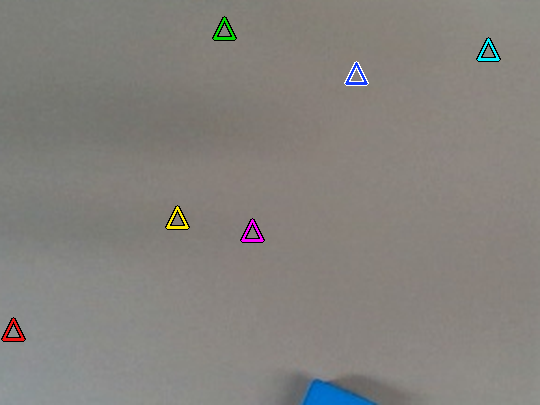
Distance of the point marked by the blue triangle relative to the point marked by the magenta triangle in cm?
about 15.8 centimeters
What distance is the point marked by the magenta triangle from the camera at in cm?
about 57.7 centimeters
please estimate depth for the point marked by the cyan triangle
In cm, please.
about 59.4 centimeters
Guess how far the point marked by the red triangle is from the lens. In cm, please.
about 58.2 centimeters
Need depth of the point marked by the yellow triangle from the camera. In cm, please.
about 59.0 centimeters
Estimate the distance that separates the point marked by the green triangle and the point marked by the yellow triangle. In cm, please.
about 16.9 centimeters
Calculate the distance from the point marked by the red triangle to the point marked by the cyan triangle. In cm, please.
about 44.1 centimeters
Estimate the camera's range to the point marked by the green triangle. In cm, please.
about 63.4 centimeters
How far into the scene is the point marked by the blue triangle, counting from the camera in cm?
about 60.4 centimeters
